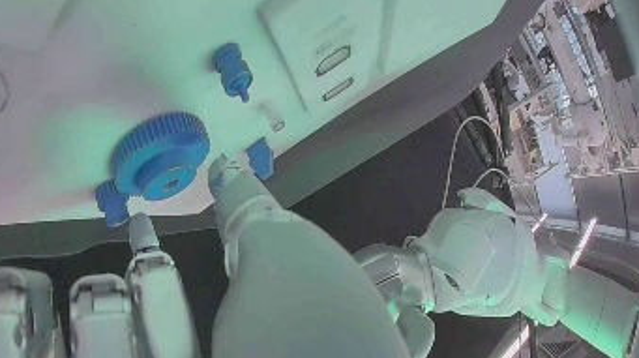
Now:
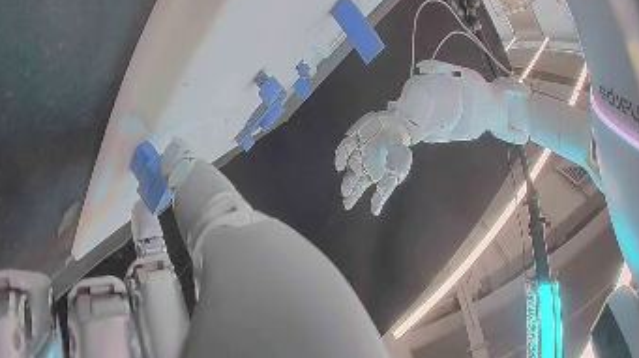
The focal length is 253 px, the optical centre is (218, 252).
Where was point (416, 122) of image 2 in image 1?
[459, 281]
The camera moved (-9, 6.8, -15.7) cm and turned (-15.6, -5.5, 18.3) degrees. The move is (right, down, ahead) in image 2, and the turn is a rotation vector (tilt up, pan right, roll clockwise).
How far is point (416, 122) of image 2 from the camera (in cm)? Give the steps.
In image 1: (459, 281)
Lens distortion: too large to triangulate
Depth ≈ 28.7 cm
